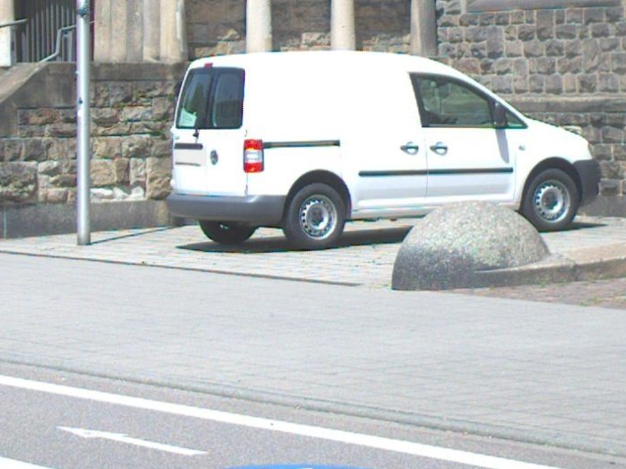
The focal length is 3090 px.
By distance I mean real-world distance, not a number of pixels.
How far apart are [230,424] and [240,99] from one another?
541 inches

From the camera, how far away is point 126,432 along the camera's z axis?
15.3 metres

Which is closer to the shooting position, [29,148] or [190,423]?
[190,423]

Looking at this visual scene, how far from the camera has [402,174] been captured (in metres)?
28.9

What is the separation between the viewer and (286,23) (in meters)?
33.6

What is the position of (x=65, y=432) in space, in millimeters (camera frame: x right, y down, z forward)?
(-1233, 979, 15375)

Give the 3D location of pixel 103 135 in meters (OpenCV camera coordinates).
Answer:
(-2.21, -1.04, 32.45)

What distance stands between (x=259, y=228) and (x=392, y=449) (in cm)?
1519

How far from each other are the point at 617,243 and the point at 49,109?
6.57 meters

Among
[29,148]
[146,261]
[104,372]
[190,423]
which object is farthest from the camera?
[29,148]

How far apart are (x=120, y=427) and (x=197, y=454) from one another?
1291 millimetres

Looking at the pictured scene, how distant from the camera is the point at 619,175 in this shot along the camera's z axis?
30166 millimetres

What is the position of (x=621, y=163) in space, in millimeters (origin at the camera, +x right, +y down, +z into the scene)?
(3009, -689, 30306)

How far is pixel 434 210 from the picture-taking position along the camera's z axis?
29099 mm

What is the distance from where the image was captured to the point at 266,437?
15130 mm

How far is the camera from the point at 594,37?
3274 cm

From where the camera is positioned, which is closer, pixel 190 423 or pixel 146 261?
pixel 190 423

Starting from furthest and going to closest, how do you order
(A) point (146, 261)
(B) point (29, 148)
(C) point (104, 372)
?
(B) point (29, 148)
(A) point (146, 261)
(C) point (104, 372)

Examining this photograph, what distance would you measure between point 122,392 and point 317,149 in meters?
10.9

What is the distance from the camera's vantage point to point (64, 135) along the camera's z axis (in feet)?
105

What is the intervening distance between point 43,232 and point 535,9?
5.97m

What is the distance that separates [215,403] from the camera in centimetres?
1720
